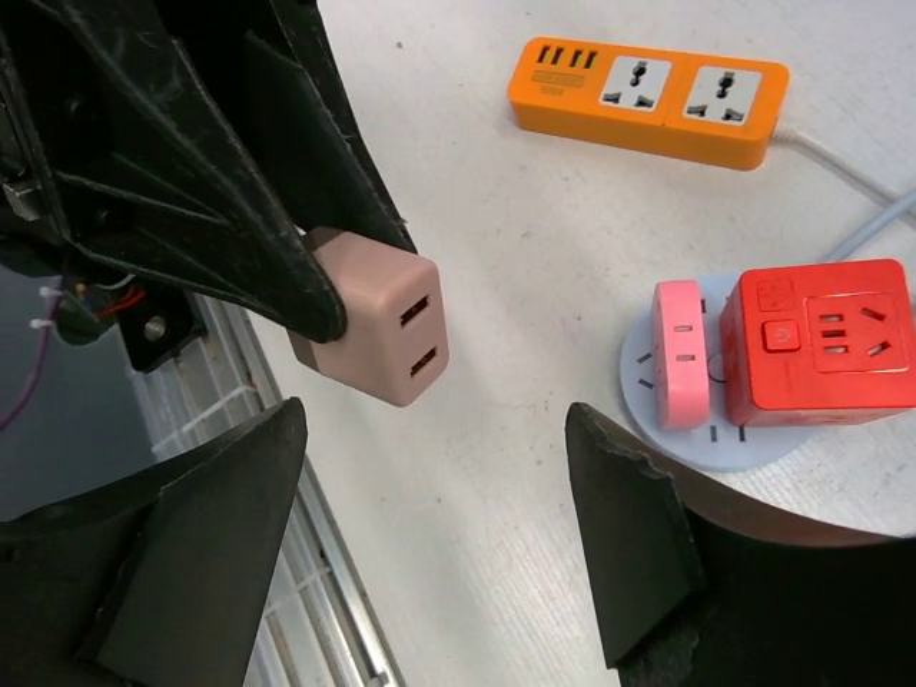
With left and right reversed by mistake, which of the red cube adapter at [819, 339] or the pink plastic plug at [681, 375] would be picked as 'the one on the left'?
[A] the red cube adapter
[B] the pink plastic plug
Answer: A
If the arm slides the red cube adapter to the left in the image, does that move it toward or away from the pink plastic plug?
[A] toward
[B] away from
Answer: A
